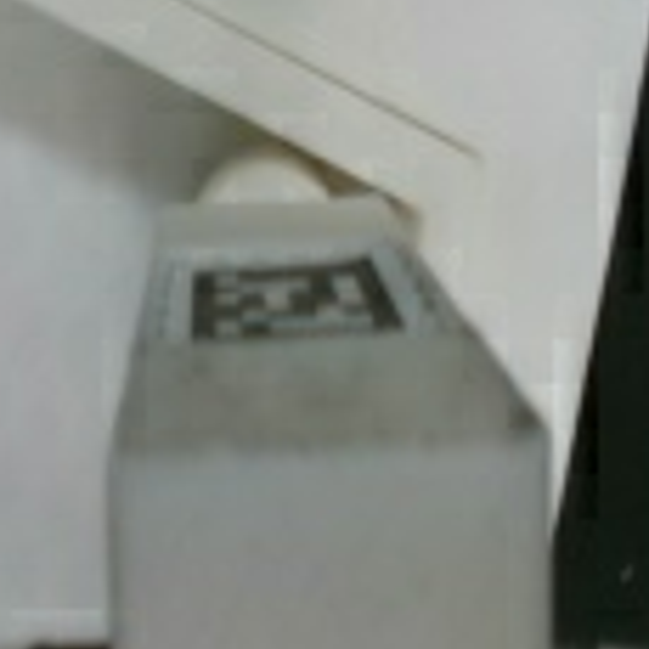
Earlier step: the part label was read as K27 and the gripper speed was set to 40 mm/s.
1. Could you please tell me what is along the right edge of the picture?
It is a plain, very dark area with a slanted edge.
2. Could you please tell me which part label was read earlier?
K27
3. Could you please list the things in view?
tagged block, rounded white piece, pale angled strip, dark area
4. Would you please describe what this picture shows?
A blurry close-up shows a pale block with a black-and-white square marker on it, in front of a rounded white piece and an angled pale strip, with a dark area to one side.
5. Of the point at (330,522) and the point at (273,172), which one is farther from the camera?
point at (273,172)
